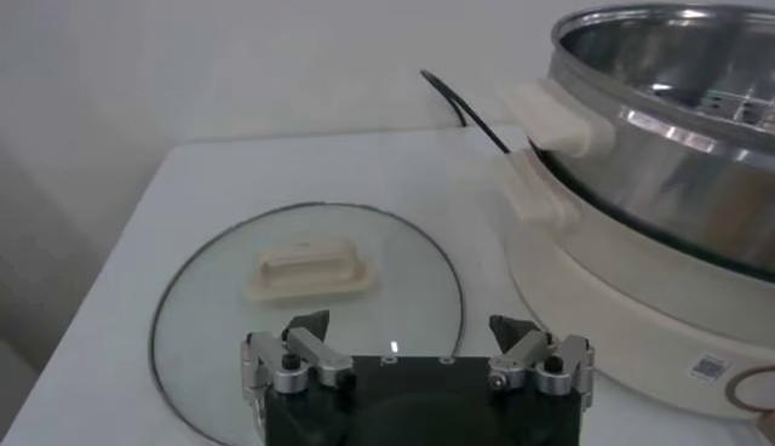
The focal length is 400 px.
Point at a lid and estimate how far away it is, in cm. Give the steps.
Position in the image: (400, 318)
Opposite edges: (154, 375), (438, 247)
Size in pixels = √((438 − 154)² + (375 − 247)²) = 312 px
Actual size ≈ 27.8 cm
Distance = focal length × actual size ÷ size in pixels = 400 × 27.8 ÷ 312 = 35.6 cm
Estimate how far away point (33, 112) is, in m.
0.519
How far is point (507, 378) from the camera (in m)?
0.145
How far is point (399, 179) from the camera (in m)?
0.516
